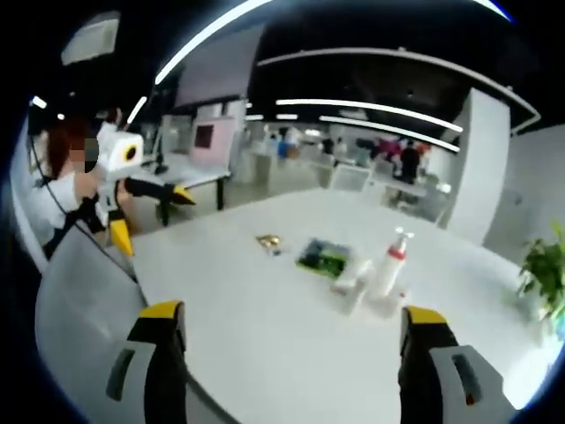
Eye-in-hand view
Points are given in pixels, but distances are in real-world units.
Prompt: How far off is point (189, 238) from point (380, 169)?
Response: Around 4.516 m.

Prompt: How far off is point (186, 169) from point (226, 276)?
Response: Around 0.634 m.

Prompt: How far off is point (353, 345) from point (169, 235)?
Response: Around 0.565 m.

